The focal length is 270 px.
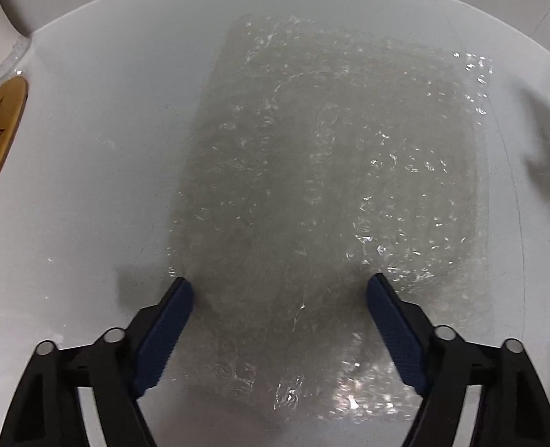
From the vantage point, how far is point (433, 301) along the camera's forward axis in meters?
0.12

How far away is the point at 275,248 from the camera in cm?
12.6

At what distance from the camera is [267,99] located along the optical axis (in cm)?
14.5

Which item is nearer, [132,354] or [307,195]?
[132,354]

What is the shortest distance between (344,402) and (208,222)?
113 mm

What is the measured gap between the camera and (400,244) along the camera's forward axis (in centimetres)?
12.5

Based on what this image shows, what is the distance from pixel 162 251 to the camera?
0.417 feet

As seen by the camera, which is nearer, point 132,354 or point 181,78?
point 132,354

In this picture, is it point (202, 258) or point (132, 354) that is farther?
point (202, 258)

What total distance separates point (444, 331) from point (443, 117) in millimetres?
139

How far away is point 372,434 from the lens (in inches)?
4.05

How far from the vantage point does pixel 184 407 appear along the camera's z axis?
0.358ft

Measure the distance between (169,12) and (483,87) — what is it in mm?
280

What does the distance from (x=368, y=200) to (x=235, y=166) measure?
0.231 ft

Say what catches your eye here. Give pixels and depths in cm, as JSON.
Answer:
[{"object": "bubble wrap", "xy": [325, 199], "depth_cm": 13.1}]

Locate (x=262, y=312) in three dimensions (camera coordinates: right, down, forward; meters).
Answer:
(-0.006, 0.041, 0.120)

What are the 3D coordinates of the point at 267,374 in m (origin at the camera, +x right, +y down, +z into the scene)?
(-0.004, 0.072, 0.113)

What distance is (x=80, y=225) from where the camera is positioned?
0.13m
